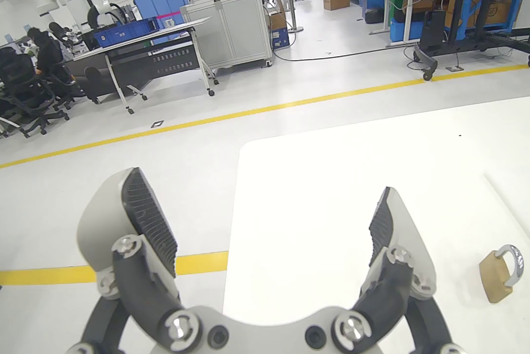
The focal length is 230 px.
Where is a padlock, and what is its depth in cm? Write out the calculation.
Position in the image: (498, 282)
Opposite edges: (492, 251), (512, 292)
Apparent size = √((512 - 492)² + (292 - 251)²) = 46 px
Actual size ≈ 4.2 cm
Depth = focal length × actual size / apparent size = 230 × 4.2 / 46 = 21.0 cm
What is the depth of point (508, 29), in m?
2.296
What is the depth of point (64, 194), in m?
1.858
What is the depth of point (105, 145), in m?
2.317
